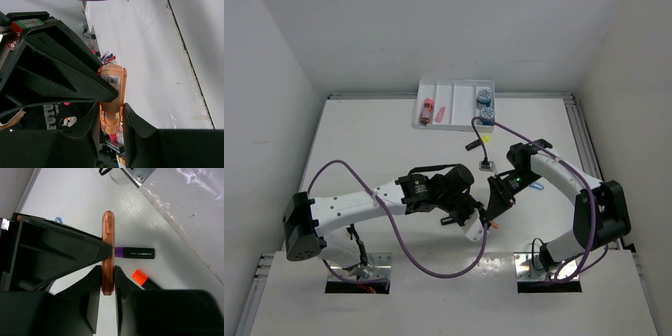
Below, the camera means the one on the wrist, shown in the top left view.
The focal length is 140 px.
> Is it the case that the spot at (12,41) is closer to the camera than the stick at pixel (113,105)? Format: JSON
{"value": true}
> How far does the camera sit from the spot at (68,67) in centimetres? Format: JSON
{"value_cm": 10}
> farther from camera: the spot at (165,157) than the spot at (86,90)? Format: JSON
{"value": false}
